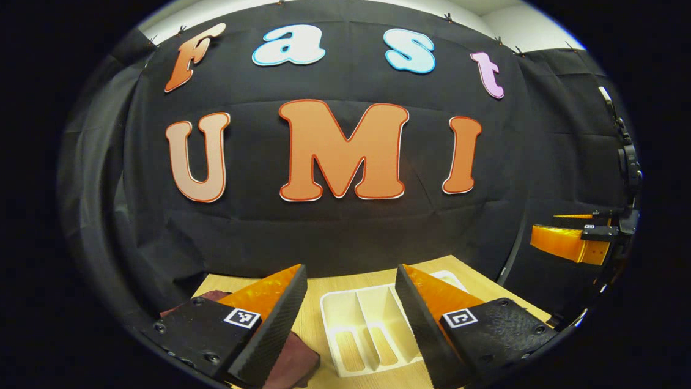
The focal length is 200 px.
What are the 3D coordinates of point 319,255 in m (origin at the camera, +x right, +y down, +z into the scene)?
(-0.085, 0.226, 0.608)

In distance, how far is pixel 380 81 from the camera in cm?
46.6

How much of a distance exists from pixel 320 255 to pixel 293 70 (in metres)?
0.642

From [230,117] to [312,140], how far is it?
24.8cm

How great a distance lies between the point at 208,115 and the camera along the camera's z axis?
415mm

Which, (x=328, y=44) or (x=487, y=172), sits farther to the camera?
(x=487, y=172)

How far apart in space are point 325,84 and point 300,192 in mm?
350

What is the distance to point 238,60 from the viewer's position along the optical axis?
387 millimetres

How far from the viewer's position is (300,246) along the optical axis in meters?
0.591

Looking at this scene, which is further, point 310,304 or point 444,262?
point 444,262

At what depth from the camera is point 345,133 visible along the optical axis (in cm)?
49.7

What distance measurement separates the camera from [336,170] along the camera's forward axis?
1.722 ft

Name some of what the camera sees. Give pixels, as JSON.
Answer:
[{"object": "wooden table", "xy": [386, 386]}, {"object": "white bookshelf rack", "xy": [367, 331]}, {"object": "maroon schoolbag", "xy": [296, 361]}]

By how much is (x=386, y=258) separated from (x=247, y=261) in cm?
48.2

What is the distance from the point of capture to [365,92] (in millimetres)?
478

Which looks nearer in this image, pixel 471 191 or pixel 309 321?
pixel 309 321

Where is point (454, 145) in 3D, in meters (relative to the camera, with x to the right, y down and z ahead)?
(0.341, -0.171, 0.531)

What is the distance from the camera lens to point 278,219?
0.554 m
